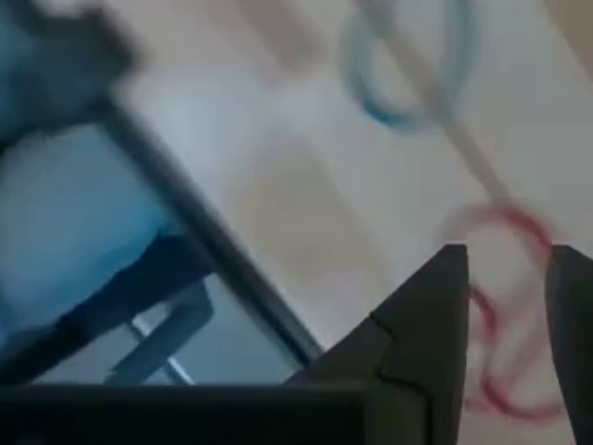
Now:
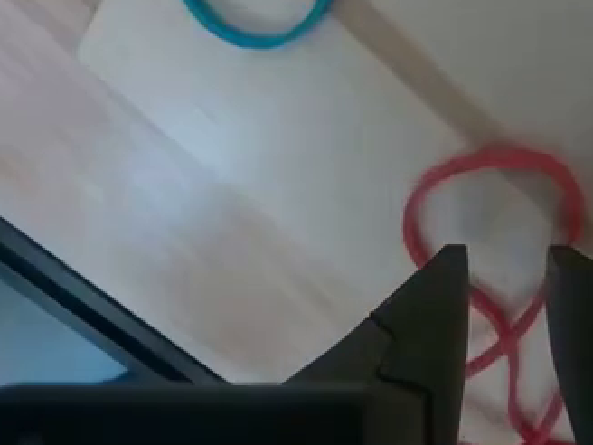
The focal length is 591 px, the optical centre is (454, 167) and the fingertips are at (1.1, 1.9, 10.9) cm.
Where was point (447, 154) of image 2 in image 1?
[476, 201]
